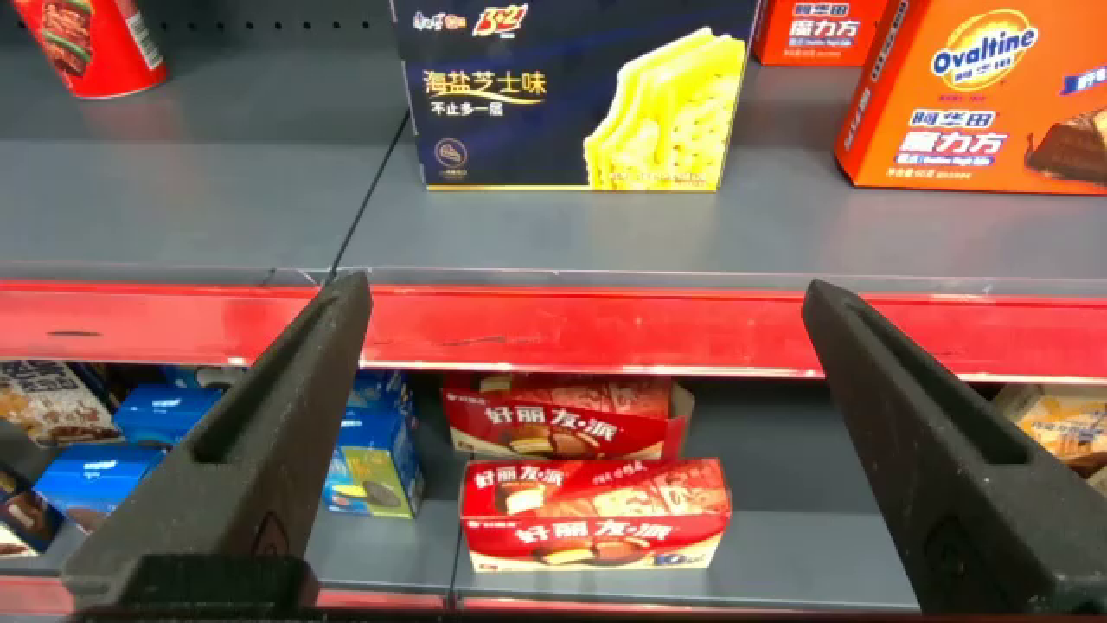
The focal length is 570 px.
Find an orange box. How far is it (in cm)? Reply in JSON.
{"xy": [986, 87], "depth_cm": 27.6}
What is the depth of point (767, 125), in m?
0.382
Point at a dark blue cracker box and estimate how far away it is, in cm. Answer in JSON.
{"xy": [582, 87], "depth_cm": 28.2}
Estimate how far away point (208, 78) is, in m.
0.440
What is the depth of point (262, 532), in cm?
7.5
